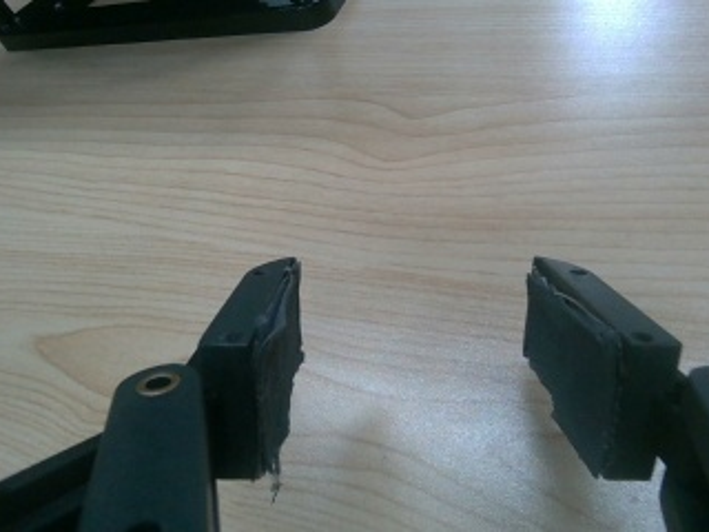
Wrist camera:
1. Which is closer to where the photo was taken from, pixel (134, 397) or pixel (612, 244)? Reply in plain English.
Should be pixel (134, 397).
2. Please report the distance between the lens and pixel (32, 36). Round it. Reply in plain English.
13 in from the camera.
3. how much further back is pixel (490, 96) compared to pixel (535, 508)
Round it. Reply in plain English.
3 in, approximately.
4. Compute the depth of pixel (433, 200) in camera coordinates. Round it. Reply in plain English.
The camera is 6 in from pixel (433, 200).
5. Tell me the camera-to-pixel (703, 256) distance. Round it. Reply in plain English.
Depth: 5 in.
